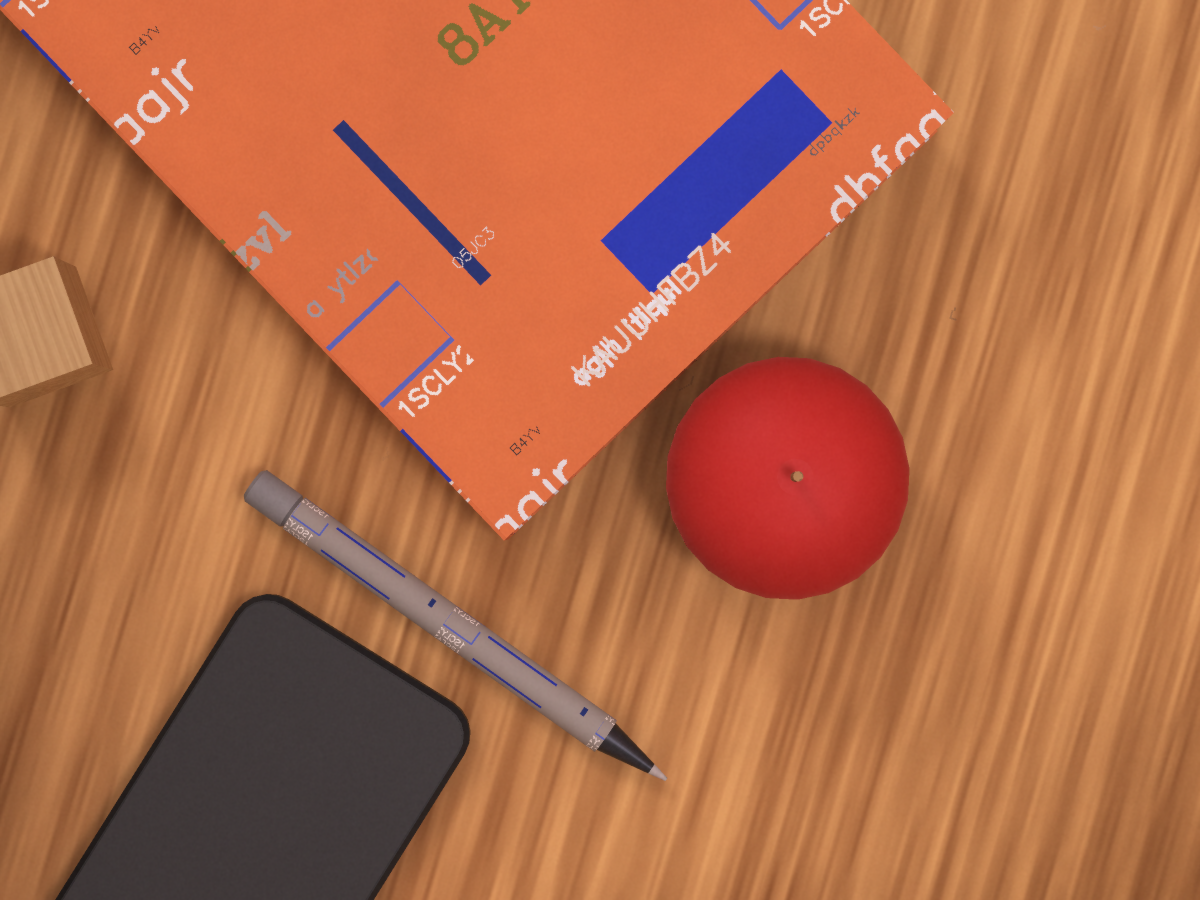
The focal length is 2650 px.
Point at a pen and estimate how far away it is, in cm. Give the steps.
Position in the image: (444, 620)
Opposite edges: (252, 483), (666, 779)
Size in pixels = sqrt((666 - 252)**2 + (779 - 483)**2) = 509 px
Real size ~ 13.7 cm
Distance from the camera = focal length * real size / size in pixels = 2650 * 13.7 / 509 = 71.3 cm
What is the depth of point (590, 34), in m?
0.690
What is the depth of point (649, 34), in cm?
69.0
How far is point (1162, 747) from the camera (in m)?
0.720
